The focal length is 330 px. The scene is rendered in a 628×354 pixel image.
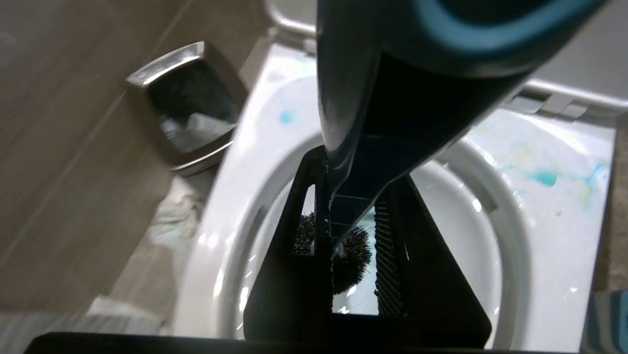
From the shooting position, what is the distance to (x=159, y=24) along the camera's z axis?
0.618 metres

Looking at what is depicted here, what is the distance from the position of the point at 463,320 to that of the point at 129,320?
0.729m

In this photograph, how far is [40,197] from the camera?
20.08 inches

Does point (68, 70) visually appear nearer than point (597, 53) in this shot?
No

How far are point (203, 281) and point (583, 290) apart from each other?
1.167 feet

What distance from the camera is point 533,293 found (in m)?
0.303

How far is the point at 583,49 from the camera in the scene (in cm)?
28.7

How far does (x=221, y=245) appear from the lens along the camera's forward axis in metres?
0.330

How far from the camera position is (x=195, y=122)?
0.667m

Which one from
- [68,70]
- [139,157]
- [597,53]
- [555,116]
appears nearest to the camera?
[597,53]

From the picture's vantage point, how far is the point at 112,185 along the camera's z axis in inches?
25.18

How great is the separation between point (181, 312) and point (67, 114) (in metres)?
0.392

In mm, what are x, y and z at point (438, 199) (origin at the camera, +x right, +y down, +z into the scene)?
(166, 29, 438)

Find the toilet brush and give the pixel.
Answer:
(358, 92)

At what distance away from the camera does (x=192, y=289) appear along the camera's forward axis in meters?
0.315

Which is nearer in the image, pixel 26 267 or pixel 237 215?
pixel 237 215

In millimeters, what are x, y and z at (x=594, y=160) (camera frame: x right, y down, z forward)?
(296, -17, 341)

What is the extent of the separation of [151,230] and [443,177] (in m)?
0.665
